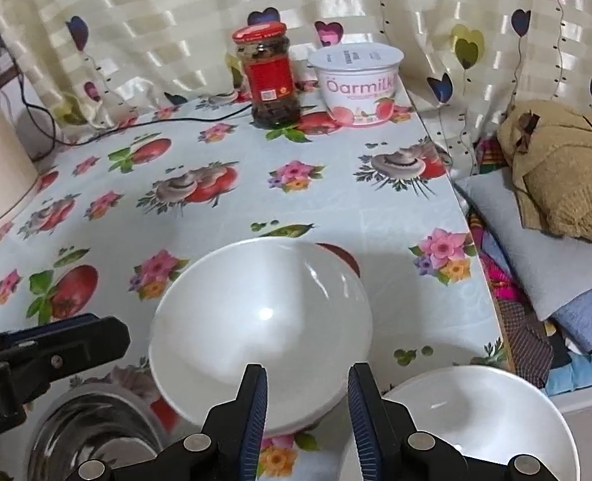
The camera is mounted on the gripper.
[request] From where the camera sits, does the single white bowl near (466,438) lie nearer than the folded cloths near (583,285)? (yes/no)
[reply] Yes
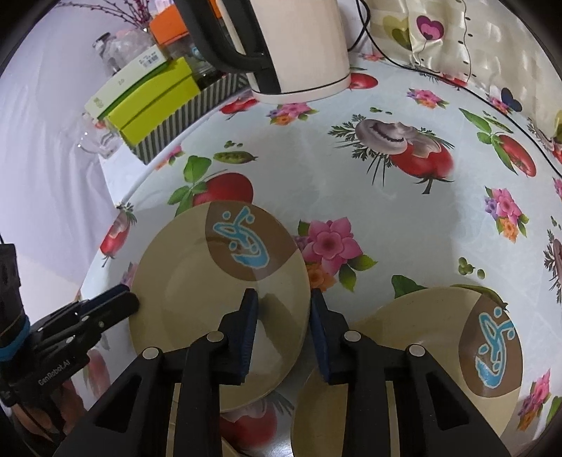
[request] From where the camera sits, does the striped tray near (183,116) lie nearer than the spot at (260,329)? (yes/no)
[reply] No
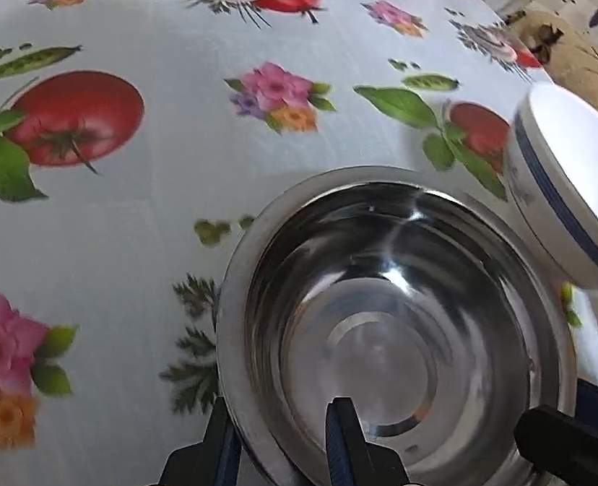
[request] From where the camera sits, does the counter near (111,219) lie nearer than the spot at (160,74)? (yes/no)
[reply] Yes
